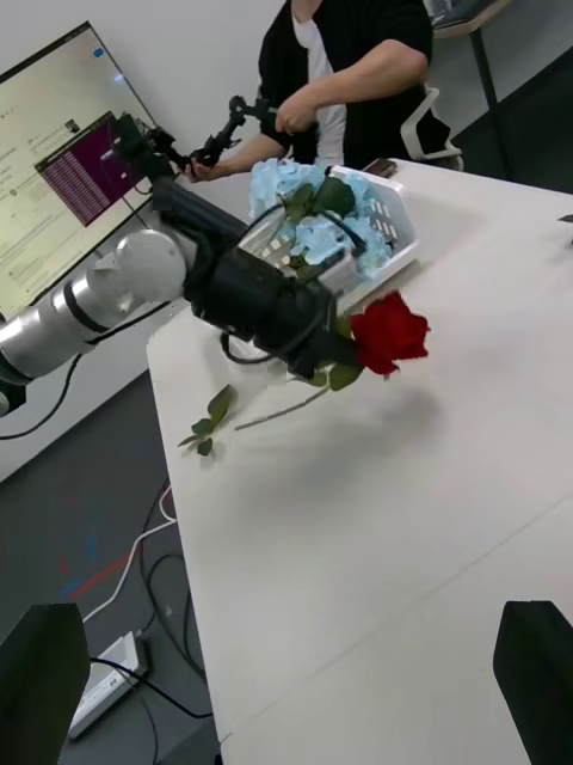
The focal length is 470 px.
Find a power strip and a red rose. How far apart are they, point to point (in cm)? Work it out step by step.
Power strip: at (102, 689), depth ~ 140.5 cm
Red rose: at (388, 330), depth ~ 49.7 cm
Offset across the image ~ 117.8 cm
Depth offset = 140.5 - 49.7 = 90.8 cm
Distance = sqrt(offset across the image**2 + depth offset**2) = sqrt(117.8**2 + 90.8**2) = 148.7 cm
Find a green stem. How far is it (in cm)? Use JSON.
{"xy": [291, 410], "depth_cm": 68.1}
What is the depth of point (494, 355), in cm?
55.2
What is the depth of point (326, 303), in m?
0.487
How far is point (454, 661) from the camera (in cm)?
37.3
